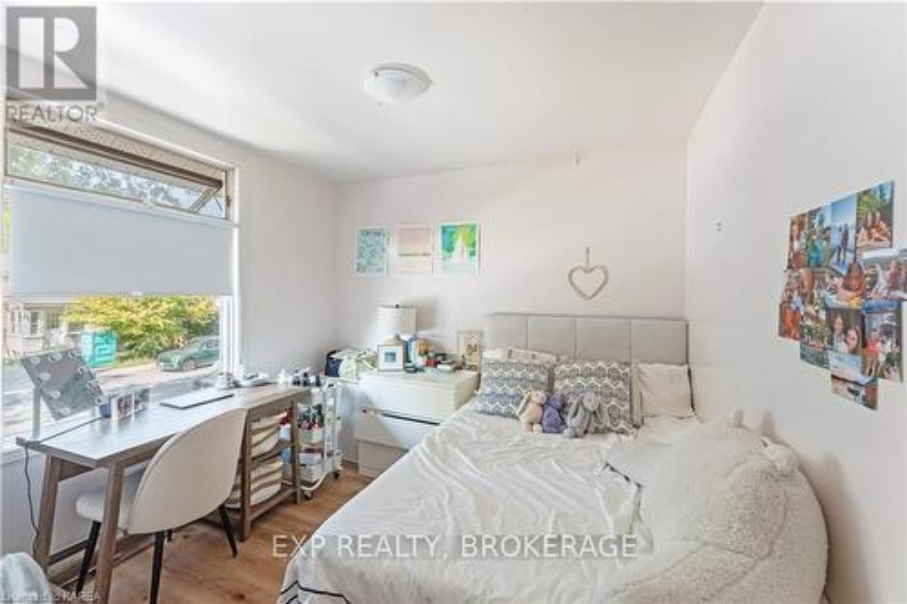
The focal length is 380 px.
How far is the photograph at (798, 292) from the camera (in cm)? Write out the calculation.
Edge pixels: (798, 268), (798, 311)
Actual span ≈ 12.8 cm
Span in the image = 311 - 268 = 43 px
Distance from the camera = focal length × actual span / span in the image = 380 × 12.8 / 43 = 113.1 cm
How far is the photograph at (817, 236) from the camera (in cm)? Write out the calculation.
Edge pixels: (819, 207), (816, 268)
Actual span ≈ 16.4 cm
Span in the image = √((819 - 816)² + (268 - 207)²) = 61 px
Distance from the camera = focal length × actual span / span in the image = 380 × 16.4 / 61 = 102.2 cm
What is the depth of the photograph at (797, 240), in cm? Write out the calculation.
Edge pixels: (799, 214), (796, 268)
Actual span ≈ 16.2 cm
Span in the image = √((799 - 796)² + (268 - 214)²) = 54 px
Distance from the camera = focal length × actual span / span in the image = 380 × 16.2 / 54 = 114.0 cm
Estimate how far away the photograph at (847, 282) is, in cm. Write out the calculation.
Edge pixels: (852, 262), (851, 308)
Actual span ≈ 10.8 cm
Span in the image = √((852 - 851)² + (308 - 262)²) = 46 px
Distance from the camera = focal length × actual span / span in the image = 380 × 10.8 / 46 = 89.2 cm
